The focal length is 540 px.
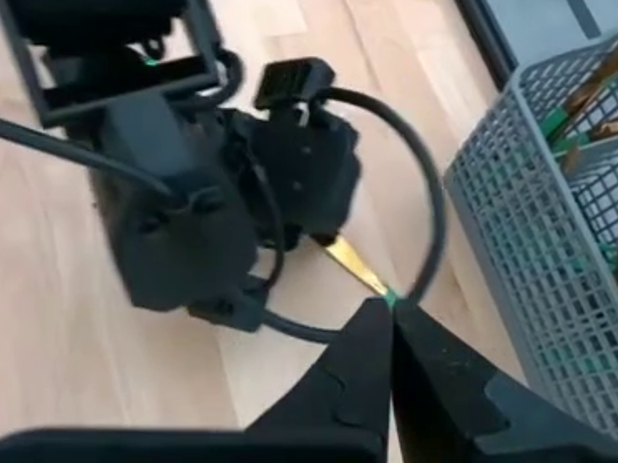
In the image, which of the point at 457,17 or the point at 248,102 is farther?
the point at 457,17

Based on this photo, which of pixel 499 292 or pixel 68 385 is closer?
pixel 68 385

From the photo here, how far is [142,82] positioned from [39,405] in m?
0.229

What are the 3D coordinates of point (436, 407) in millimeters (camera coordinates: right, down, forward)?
(17, 24, 71)

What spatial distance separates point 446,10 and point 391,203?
232mm

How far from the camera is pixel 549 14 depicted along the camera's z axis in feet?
5.808

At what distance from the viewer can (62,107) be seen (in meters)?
0.224

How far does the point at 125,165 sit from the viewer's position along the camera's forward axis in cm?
21.0

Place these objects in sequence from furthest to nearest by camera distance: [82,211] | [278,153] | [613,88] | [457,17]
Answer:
[457,17] > [82,211] > [613,88] > [278,153]

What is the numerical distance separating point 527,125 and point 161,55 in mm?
220

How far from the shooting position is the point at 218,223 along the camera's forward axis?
22.5 centimetres

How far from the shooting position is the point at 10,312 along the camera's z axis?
365 millimetres

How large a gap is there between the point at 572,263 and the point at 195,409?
0.843 ft

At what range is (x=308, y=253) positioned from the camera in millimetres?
411

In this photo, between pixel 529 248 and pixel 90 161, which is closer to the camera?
pixel 90 161

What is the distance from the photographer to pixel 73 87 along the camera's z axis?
9.05 inches

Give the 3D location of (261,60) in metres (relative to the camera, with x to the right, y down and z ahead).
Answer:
(-0.041, -0.150, 0.473)

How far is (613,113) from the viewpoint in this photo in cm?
35.2

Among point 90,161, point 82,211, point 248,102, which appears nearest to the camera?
point 90,161

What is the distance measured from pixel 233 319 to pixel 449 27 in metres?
0.373

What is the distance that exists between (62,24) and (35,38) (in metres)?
0.012

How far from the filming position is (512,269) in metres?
0.380

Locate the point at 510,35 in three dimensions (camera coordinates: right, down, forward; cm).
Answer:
(66.0, -64.0, 170.6)
